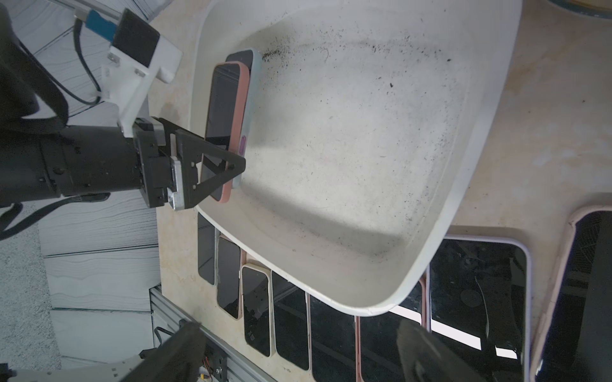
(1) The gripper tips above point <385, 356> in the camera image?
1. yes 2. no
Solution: 1
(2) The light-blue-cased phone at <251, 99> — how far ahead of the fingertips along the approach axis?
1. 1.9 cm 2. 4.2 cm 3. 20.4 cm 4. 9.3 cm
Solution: 3
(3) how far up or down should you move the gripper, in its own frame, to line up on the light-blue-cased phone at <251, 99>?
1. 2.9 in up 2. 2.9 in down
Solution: 1
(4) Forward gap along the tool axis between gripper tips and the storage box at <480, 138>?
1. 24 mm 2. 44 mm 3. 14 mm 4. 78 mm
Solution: 4
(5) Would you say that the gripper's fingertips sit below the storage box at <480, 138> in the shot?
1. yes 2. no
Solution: 1
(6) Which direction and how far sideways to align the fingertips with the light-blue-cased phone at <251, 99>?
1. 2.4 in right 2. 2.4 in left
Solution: 2
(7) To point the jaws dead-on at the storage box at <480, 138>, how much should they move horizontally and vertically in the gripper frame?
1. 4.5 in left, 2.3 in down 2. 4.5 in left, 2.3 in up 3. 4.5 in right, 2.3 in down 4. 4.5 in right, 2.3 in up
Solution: 4
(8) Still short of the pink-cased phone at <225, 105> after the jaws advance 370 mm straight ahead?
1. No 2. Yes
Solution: 1
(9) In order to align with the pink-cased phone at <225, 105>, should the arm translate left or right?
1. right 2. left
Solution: 2
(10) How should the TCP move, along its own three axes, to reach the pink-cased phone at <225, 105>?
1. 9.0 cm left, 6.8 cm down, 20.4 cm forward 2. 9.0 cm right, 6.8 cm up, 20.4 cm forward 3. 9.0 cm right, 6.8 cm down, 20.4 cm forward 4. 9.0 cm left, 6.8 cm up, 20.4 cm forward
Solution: 4
